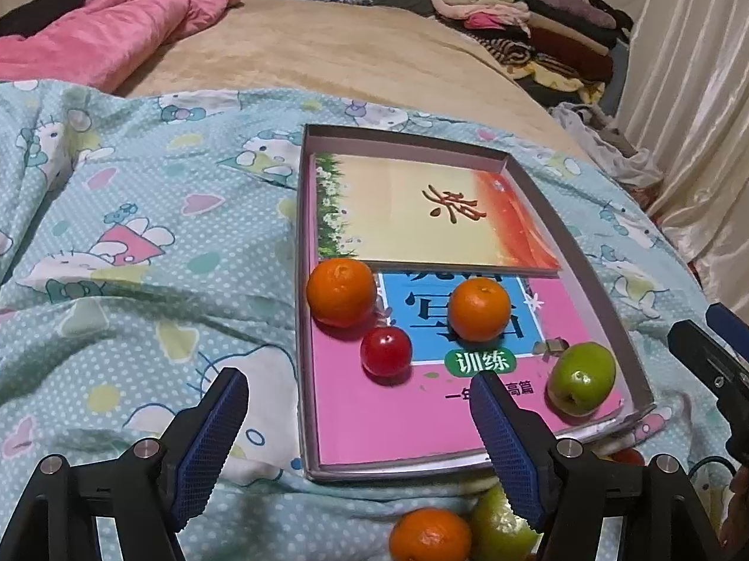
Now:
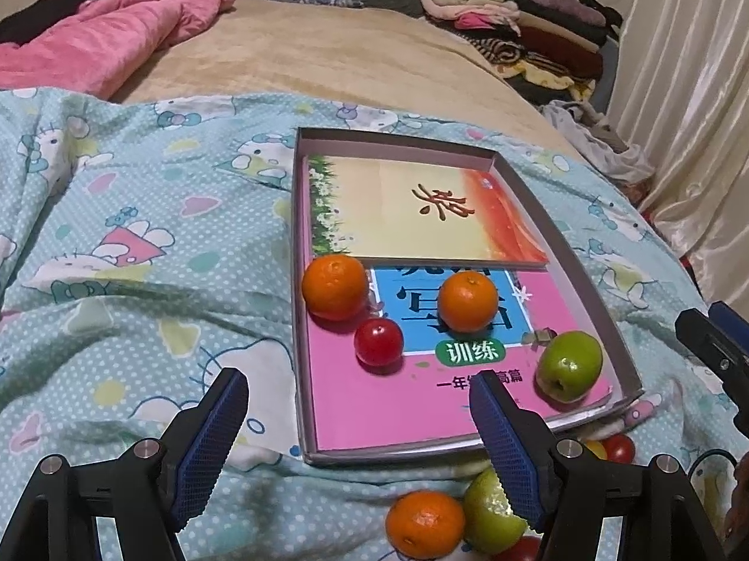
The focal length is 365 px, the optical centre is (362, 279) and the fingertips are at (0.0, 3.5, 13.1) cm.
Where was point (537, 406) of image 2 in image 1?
[541, 411]
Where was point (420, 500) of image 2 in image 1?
[425, 519]
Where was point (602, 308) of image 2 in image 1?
[614, 317]
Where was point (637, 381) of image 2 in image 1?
[648, 395]
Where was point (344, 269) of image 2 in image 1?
[351, 273]
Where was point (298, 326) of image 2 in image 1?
[302, 332]
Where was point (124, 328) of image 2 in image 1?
[120, 330]
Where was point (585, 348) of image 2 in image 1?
[599, 360]
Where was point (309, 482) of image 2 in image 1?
[310, 499]
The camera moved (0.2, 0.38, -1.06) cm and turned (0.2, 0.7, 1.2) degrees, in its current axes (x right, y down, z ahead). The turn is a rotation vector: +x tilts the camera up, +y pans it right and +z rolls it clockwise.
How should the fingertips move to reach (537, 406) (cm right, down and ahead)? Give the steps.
Same point in image 1: (541, 411)
Lens distortion: too large to triangulate
Estimated depth ≈ 20.3 cm
Right of the camera ≈ 11.1 cm
Down from the camera ≈ 8.1 cm
From the fingertips = (right, down, depth) − fingertips = (11.1, 8.1, 20.3) − (0.0, 3.5, 13.1) = (11.1, 4.6, 7.2) cm
Between the fingers? no
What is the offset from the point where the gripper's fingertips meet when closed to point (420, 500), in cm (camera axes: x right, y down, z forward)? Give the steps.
Same point in image 1: (425, 519)
Lens distortion: too large to triangulate
Estimated depth ≈ 14.6 cm
Right of the camera ≈ 2.7 cm
Down from the camera ≈ 10.3 cm
From the fingertips = (right, down, depth) − fingertips = (2.7, 10.3, 14.6) − (0.0, 3.5, 13.1) = (2.7, 6.8, 1.5) cm
Between the fingers? no
